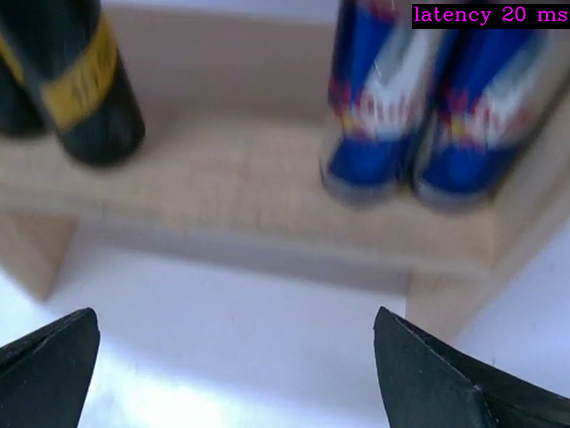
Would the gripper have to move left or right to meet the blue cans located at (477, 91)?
The answer is right.
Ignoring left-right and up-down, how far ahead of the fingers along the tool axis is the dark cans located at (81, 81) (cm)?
About 14.7 cm.
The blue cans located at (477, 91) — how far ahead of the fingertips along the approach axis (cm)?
The blue cans located at (477, 91): 11.6 cm.
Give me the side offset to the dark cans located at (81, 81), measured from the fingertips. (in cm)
Estimate: 8.2 cm left.
